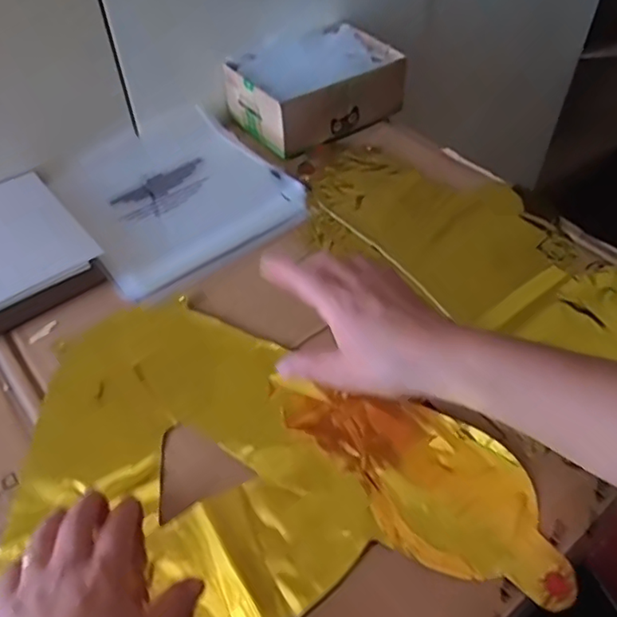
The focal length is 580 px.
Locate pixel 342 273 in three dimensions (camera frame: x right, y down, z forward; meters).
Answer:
(0.024, -0.024, 0.405)

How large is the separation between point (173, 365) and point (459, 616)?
0.917 ft

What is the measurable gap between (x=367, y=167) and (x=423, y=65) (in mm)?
685

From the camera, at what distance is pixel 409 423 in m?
0.445

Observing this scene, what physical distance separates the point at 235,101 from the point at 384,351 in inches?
17.89

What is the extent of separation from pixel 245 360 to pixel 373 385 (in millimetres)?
136

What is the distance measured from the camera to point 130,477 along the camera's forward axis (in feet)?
1.401

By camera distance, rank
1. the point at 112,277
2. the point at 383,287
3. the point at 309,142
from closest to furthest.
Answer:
the point at 383,287
the point at 112,277
the point at 309,142

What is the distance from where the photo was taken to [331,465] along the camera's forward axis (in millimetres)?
426

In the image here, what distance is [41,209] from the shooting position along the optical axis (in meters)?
0.594

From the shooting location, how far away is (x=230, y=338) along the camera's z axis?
0.498 metres

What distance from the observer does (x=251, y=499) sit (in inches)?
16.24

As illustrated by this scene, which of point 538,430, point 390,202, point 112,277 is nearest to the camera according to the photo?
point 538,430

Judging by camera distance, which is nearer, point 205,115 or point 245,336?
point 245,336

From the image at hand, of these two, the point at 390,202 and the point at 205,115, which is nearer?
the point at 390,202

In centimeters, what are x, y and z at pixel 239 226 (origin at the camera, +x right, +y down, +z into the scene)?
(-7.0, -8.3, 59.4)

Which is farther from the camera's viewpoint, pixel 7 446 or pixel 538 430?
pixel 7 446

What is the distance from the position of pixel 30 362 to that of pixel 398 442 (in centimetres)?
31.6

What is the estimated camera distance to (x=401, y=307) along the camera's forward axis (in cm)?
38.7

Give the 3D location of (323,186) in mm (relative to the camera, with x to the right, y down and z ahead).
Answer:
(16, -132, 634)

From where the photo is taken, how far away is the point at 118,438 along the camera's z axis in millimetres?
447

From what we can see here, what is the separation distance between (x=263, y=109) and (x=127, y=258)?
24.0 centimetres

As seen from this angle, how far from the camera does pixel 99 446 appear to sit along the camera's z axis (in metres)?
0.443
